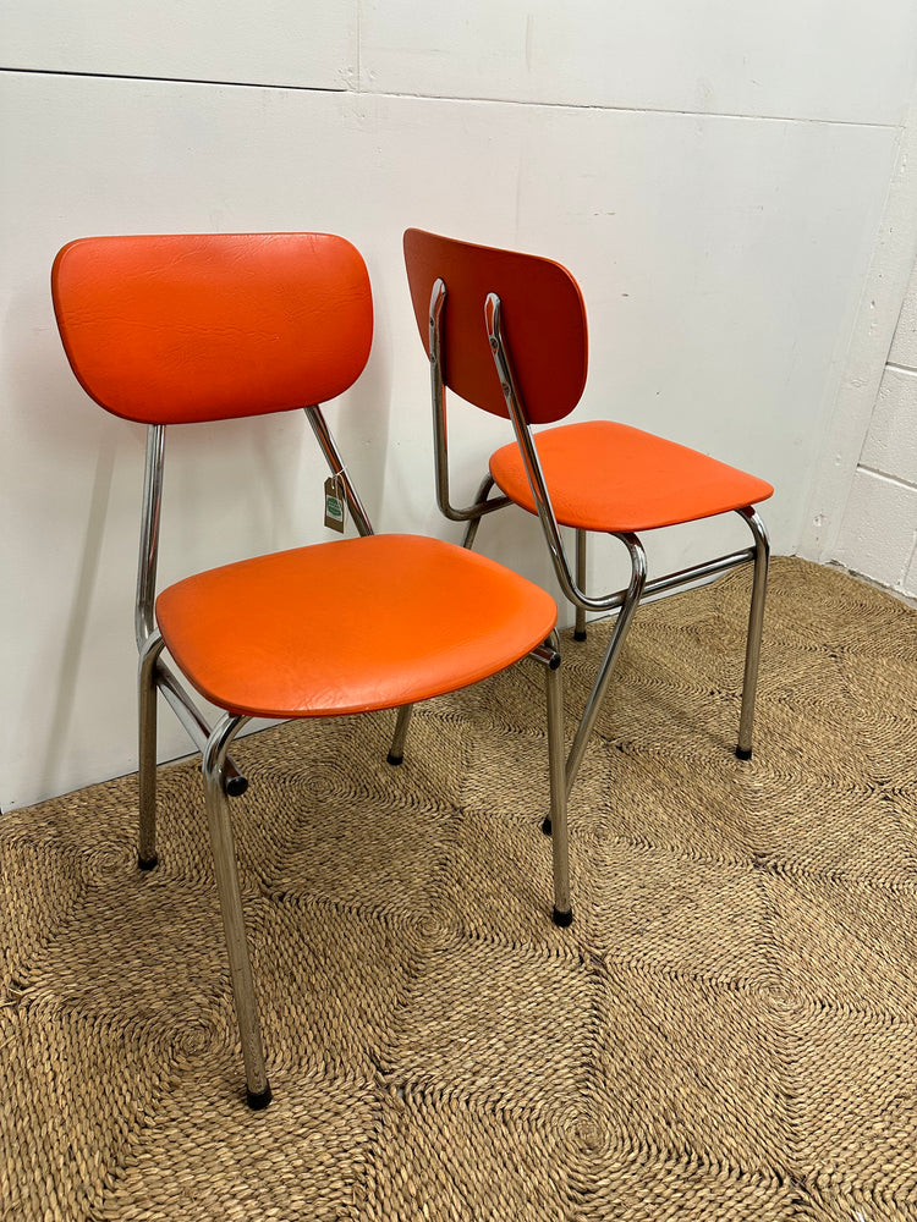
Query: So how far away from us is the chair seat cushion at (x=351, y=627) in this picture? Give it in meters.
Result: 1.21 metres.
Query: Give the depth of the chrome tube frame at (x=636, y=567) relative to the camera. Give it in meters.
Result: 1.40 metres.
Query: Let me know the depth of the orange chair backrest at (x=213, y=321). Give it in meters.
Result: 1.31 metres.
Query: Compute the depth of the chrome chair leg at (x=232, y=907) in camera coordinates. Give it in meters.
Result: 1.15 metres.
Query: Estimate the camera's range to the orange chair at (x=302, y=594). Give it in meters.
Result: 1.27 metres.
Query: So how far away from us is point (x=416, y=661) in this picture? Give it in meters.
Result: 1.16 metres.
Query: Which of point (x=482, y=945) and point (x=531, y=215) is at the front, depth-wise?
Result: Point (x=482, y=945).
